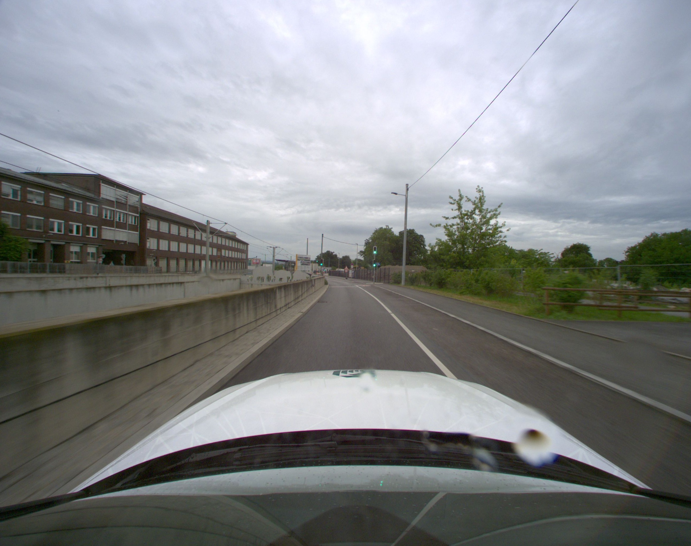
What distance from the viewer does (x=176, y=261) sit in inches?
2750

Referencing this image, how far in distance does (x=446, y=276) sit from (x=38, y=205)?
5663 cm

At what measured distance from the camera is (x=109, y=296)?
12.7 meters

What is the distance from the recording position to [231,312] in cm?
514

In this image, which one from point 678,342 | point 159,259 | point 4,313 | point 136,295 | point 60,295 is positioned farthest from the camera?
point 159,259

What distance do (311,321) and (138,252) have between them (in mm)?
67527

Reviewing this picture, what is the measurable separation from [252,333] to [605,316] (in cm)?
1091

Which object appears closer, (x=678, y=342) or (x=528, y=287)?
(x=678, y=342)

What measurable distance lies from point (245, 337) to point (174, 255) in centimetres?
7781

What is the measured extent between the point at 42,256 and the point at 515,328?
59.7 meters

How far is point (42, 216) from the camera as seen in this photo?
38240 millimetres

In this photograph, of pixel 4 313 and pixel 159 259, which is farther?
pixel 159 259

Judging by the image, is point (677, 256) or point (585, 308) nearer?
point (585, 308)

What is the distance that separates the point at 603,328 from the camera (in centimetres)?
660

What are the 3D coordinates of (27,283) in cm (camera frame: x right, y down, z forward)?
(-2219, 82, 1778)

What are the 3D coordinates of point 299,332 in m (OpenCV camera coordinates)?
(-1.31, 1.54, 6.59)

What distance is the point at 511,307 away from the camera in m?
10.4

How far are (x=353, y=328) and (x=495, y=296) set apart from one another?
1062 centimetres

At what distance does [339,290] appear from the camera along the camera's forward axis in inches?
856

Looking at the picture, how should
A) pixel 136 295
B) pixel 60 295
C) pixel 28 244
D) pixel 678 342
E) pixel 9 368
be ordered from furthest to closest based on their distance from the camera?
pixel 28 244 → pixel 136 295 → pixel 60 295 → pixel 678 342 → pixel 9 368

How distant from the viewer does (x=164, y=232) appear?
212 feet

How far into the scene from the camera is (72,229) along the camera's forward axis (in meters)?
42.7

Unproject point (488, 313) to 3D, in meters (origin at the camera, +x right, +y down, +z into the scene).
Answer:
(4.91, 1.49, 9.19)
